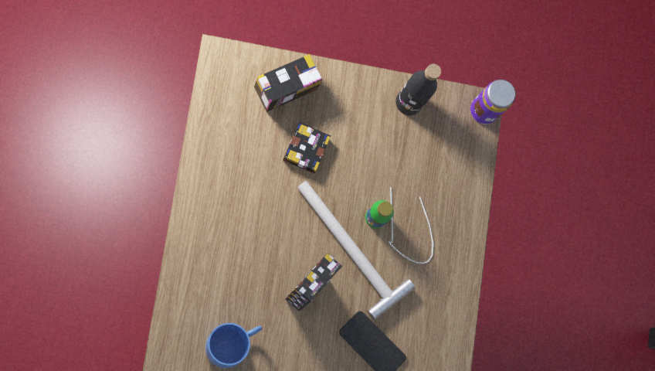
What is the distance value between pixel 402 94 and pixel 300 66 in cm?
22.8

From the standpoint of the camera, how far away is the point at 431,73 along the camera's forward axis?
2.57 metres

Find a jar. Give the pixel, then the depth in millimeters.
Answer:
[493,101], 2675 millimeters

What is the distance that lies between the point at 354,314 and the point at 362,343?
62mm

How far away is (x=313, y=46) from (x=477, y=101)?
108.0cm

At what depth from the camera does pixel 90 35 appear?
3.64 m

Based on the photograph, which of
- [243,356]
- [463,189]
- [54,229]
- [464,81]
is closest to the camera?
[243,356]

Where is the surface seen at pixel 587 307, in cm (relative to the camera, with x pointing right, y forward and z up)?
(75.4, 370.3, -35.3)

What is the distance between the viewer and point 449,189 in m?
2.77

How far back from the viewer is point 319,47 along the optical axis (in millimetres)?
3743

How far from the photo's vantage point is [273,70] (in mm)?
2682

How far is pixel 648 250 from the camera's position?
3.77m

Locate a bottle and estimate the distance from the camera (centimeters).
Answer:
(418, 90), 264.1 centimeters

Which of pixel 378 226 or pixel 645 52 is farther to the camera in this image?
pixel 645 52

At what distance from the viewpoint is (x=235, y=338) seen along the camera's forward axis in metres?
2.62

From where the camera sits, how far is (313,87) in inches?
107.58

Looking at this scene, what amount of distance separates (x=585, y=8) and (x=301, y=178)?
5.065ft

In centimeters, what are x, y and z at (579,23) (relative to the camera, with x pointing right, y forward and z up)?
(76.9, 388.9, 49.3)

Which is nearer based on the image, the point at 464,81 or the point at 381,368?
the point at 381,368
